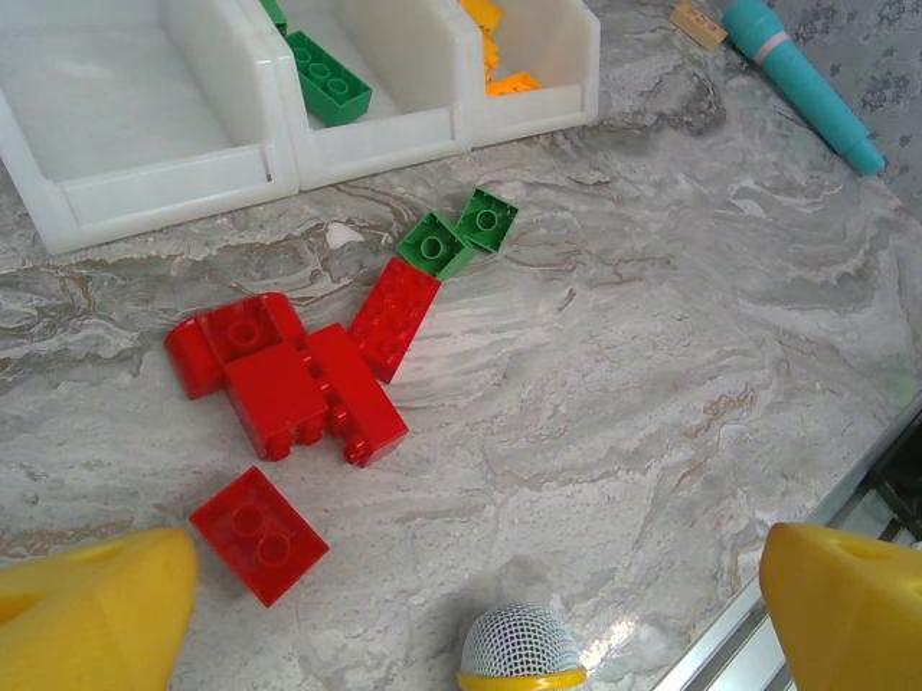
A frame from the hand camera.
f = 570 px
> Operator here: in the gripper camera, should I jog up or down to aim at the microphone toy? Answer in a sentence.
To point straight at the microphone toy, the robot's hand shifts in its camera picture down.
> How far should the hand move laterally to line up with the microphone toy? Answer in a sentence.
Laterally, the microphone toy lies away from the gripper tips by 0.7 inches right.
